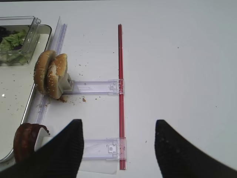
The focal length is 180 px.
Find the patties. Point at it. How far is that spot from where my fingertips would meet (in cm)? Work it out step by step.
Where the fingertips would meet: at (119, 133), depth ≈ 11.9 cm
Patties: at (26, 139), depth ≈ 27.6 cm
Forward = object depth - fingertip depth = 27.6 - 11.9 = 15.7 cm
Right of the fingertips ≈ -14.1 cm
Down from the fingertips ≈ 5.1 cm
Total distance = √(forward² + right² + down²) = √(15.7² + (-14.1)² + 5.1²) = 21.7 cm
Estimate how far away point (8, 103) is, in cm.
38.3
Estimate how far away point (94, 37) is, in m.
0.506
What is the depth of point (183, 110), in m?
0.371
